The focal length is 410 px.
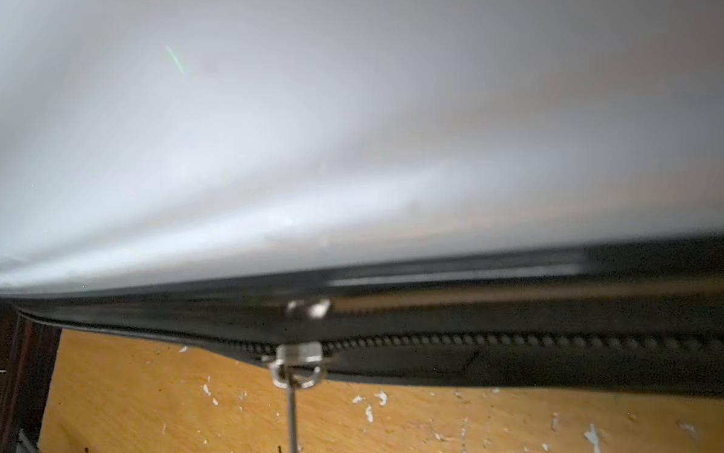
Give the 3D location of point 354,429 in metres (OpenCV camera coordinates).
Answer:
(-0.005, 0.105, 0.223)

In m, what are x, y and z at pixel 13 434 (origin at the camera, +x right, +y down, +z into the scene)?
(-0.518, 0.289, 0.500)

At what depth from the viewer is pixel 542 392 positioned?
0.184 meters

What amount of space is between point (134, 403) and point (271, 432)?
18.7 centimetres

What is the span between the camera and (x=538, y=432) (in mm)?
181

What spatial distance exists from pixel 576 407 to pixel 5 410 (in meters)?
0.709

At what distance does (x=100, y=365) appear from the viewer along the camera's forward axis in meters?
0.401

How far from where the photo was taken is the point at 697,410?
162 millimetres

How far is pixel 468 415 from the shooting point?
0.196 m

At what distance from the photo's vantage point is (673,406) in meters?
0.165

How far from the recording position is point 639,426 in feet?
0.548

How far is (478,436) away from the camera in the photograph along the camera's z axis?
0.192 metres

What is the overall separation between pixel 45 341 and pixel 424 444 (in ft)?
2.041
